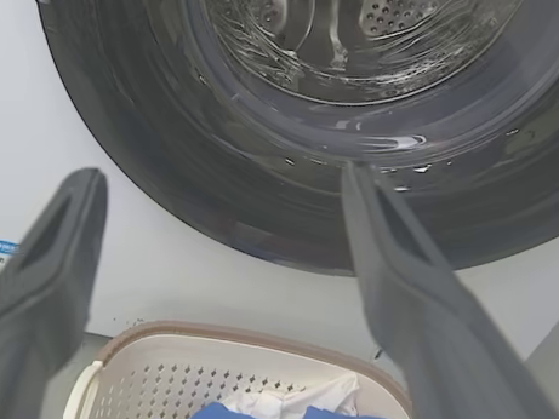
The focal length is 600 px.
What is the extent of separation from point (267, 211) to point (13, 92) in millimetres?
235

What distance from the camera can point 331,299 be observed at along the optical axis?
2.067 feet

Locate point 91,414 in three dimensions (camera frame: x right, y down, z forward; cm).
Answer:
(-15.7, 17.0, 50.8)

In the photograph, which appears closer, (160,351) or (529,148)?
(529,148)

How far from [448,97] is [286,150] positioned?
0.149 metres

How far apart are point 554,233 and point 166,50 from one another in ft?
1.142

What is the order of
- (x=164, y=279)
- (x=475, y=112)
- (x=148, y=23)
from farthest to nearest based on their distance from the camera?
1. (x=164, y=279)
2. (x=475, y=112)
3. (x=148, y=23)

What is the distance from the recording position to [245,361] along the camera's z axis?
1.947 ft

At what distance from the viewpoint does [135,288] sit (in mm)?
625

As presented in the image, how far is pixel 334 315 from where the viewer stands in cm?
64.7

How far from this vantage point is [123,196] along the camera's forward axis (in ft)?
1.798

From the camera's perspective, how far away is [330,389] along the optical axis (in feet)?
1.943

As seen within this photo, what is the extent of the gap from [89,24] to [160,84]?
0.069m

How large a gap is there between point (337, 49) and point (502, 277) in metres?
0.288

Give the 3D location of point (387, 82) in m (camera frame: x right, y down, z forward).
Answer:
(0.094, -0.112, 0.517)

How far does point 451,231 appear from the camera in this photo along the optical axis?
0.507 meters

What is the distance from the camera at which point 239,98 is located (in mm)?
500

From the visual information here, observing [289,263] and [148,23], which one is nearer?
[148,23]

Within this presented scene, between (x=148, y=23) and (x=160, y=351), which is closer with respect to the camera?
(x=148, y=23)

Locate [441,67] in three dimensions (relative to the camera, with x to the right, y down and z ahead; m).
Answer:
(0.139, -0.123, 0.506)

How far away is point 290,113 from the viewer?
0.529 m

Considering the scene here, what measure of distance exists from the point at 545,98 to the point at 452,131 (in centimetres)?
8.0

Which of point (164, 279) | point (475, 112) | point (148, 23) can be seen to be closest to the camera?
point (148, 23)
